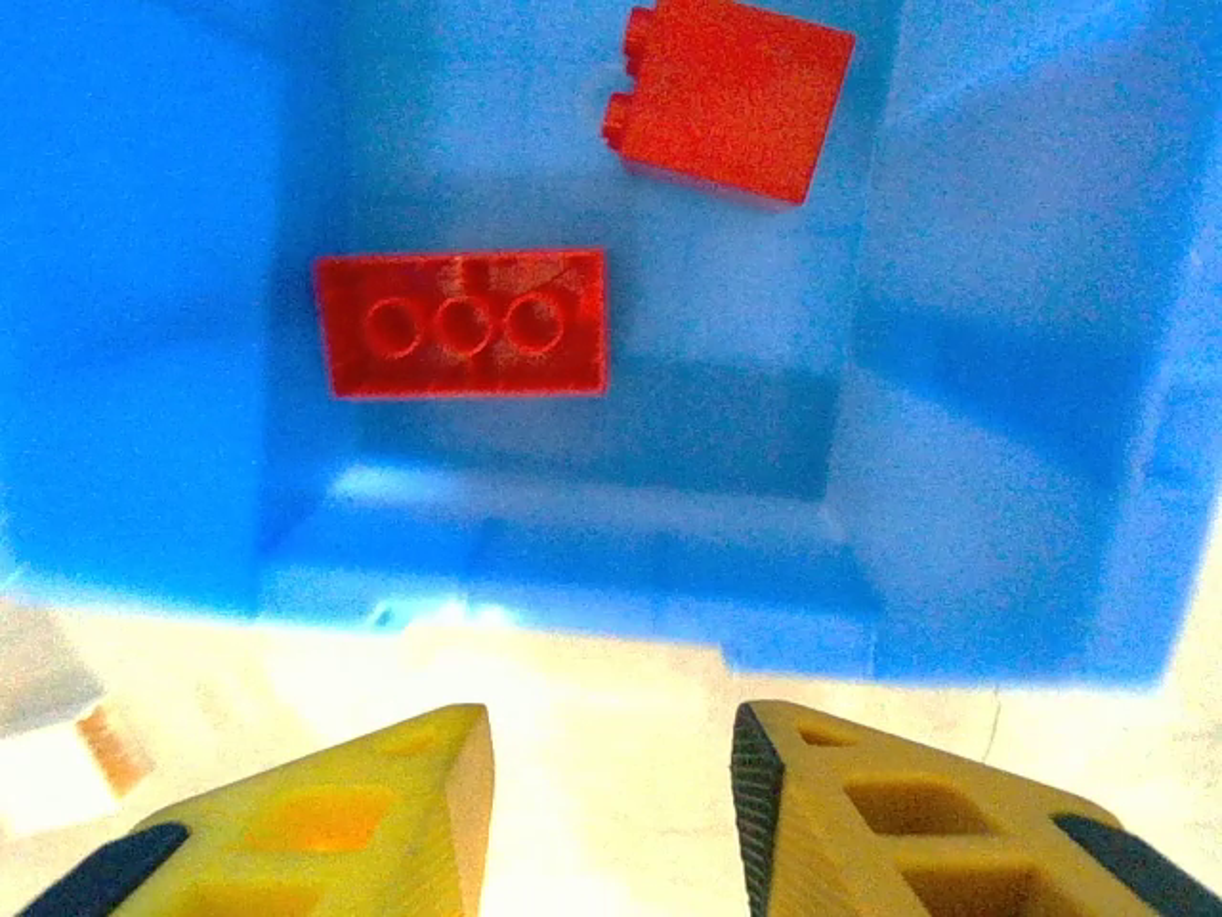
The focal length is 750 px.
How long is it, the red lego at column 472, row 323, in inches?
2.5 inches.
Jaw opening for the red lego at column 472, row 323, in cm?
3.1 centimetres.
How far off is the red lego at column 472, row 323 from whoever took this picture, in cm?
17.0 centimetres.
